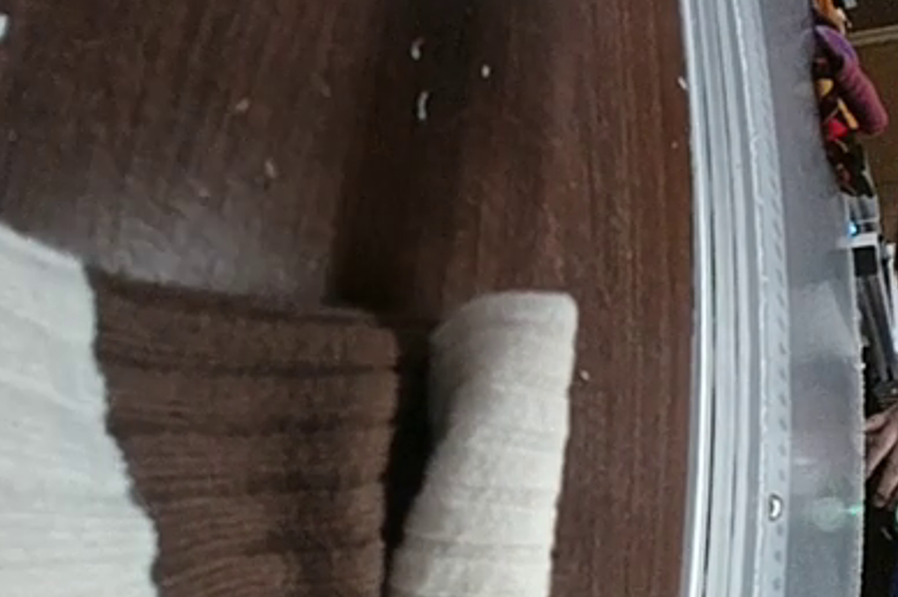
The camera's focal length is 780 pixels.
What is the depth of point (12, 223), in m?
0.064
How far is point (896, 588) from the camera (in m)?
0.762
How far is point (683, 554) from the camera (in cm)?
20.4
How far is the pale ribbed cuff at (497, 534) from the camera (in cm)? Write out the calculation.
Real size ≈ 2.0 cm
Edges: (405, 523), (555, 541)
Size in the image = √((555 − 405)² + (541 − 523)²) = 151 px
Distance from the camera = focal length × real size / size in the image = 780 × 2.0 / 151 = 10.3 cm
